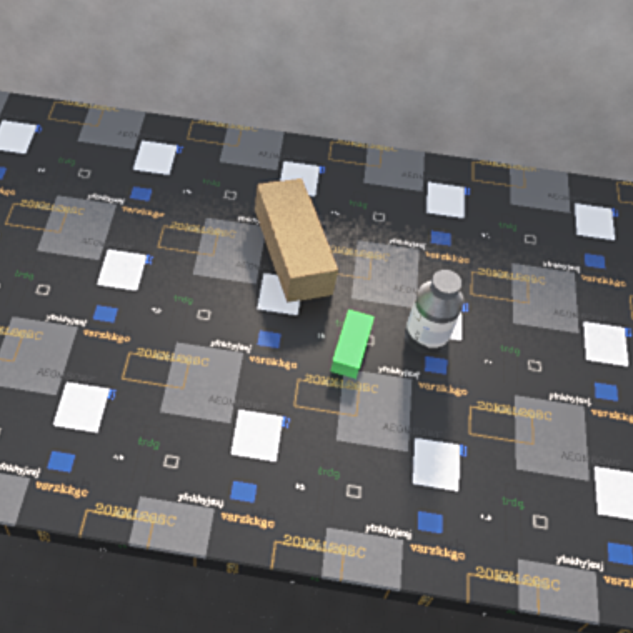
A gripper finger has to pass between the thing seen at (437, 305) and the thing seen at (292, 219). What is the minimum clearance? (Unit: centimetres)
9.1
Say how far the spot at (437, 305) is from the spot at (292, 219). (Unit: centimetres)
20.7
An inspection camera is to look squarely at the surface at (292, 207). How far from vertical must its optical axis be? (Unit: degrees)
0
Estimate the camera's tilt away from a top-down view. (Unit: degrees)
36
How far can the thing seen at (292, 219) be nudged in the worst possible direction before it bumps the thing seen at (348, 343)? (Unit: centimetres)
3.9
